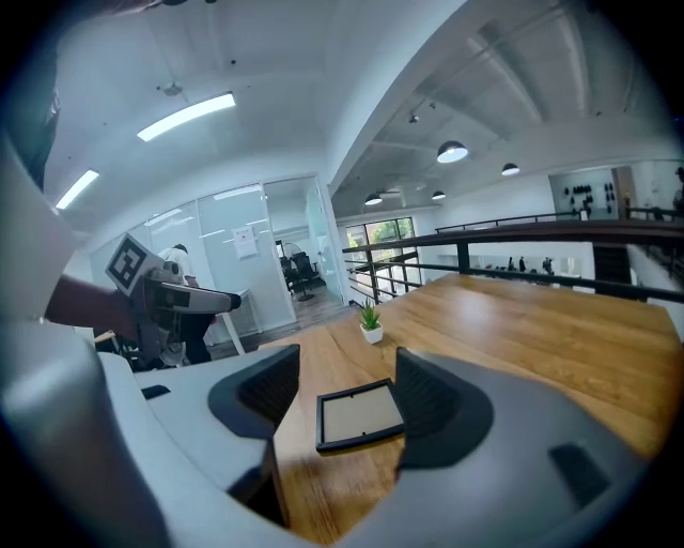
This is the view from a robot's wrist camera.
Question: From the camera, how far is the spot at pixel x=208, y=345 in feet?
Answer: 6.8 feet.

Question: Quick check: how far is the spot at pixel x=437, y=186 from the spot at pixel x=208, y=345 in feet?
Answer: 25.5 feet.

Question: how about the spot at pixel x=324, y=299, is it farther than 25 feet from the camera
(Y/N)
Answer: N.

Question: Please report the distance between the lens and the spot at pixel x=402, y=322. Measure in feet.
Answer: 1.6 feet.

Question: Depth estimate for the spot at pixel x=399, y=149, please. Measure in feet.
Answer: 11.2 feet.

Question: the depth at the spot at pixel x=437, y=186 in feet?
Answer: 16.8 feet.

Question: Depth of the spot at pixel x=286, y=321 from the viewer in feet?
Answer: 8.3 feet.

